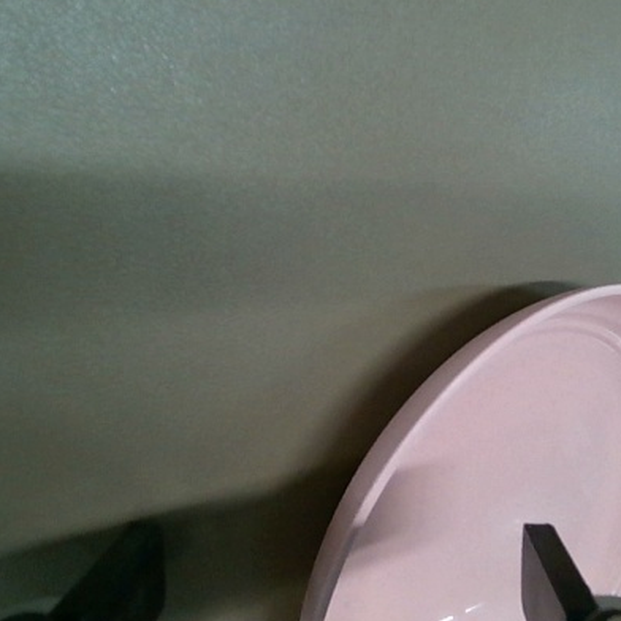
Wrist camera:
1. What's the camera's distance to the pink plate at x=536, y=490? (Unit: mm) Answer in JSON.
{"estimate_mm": 223}
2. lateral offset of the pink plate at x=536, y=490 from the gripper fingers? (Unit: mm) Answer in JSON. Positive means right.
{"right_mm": 66}
